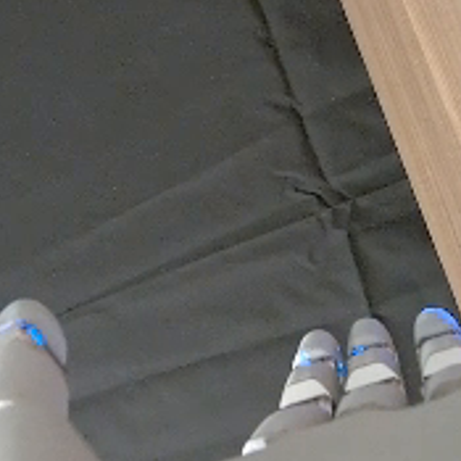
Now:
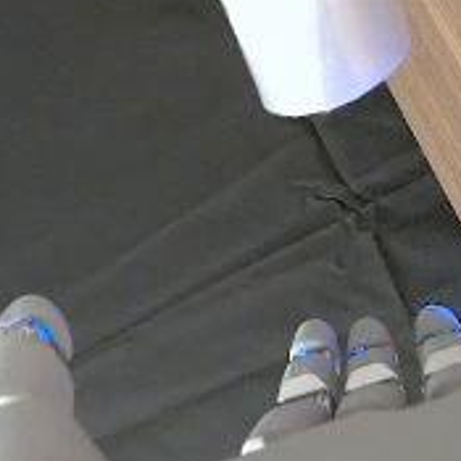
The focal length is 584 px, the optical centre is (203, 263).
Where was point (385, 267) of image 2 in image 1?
[355, 266]
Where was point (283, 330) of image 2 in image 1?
[254, 320]
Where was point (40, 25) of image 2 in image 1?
out of view
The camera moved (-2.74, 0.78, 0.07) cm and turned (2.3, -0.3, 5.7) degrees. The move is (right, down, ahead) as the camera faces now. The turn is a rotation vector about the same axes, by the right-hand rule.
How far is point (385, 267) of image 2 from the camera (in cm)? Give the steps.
Same point in image 1: (355, 266)
Lens distortion: small
Corrected for the turn = (355, 266) rotated by (-2.3, 0.3, -5.7) degrees = (359, 274)
Disparity in x = 359 - 385 = -26 px
Pixels from centre = 359 - 203 = 156 px
Depth = (focal length × move right - pixels from centre × move ahead) / disparity = (584 × (-2.74) - 156 × 0.07) / (-26) = (-1600.16 - 10.92) / (-26) = -1611.08 / (-26) = 62.0 cm
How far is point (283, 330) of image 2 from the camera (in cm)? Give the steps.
Same point in image 1: (254, 320)
Lens distortion: small, but non-square pixels can throw off triangulation
Estimated depth ≈ 64.6 cm
